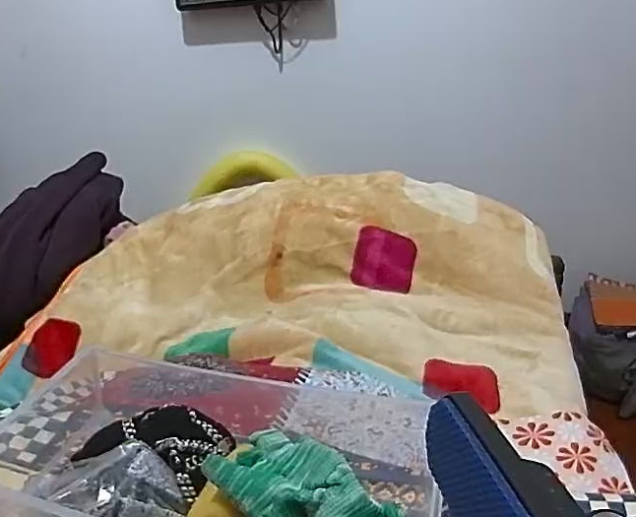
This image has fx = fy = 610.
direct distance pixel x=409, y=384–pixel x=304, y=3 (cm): 118.1
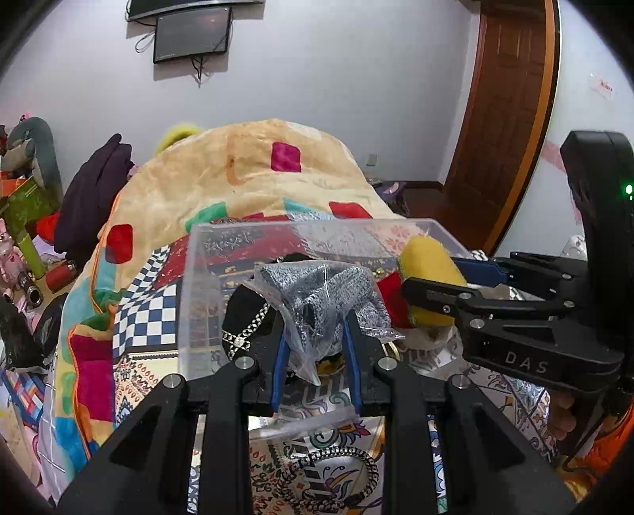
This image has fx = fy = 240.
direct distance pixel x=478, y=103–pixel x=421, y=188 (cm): 101.5
